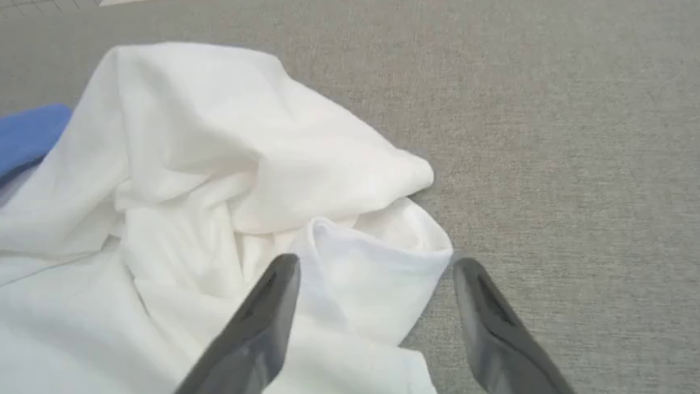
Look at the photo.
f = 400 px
What is the distance between the camera and the spot at 38,123? (in centimetres)
Answer:
About 22.7cm
Is the separation between the spot at 309,360 and the camera under 10cm?
Answer:
No
how far away is the spot at 379,307 from the camera in this shot
(in centimetres)
Answer:
About 14.7cm
Tell me how far into the scene the spot at 245,219 sits, measured from the camera. (in centimetres)
Answer:
About 16.2cm
camera distance: the spot at 357,40 less than the spot at 644,376?
Answer:
No
Where along the depth axis is the spot at 303,132, counting from the camera? (in centimetres)
Answer:
About 16.2cm
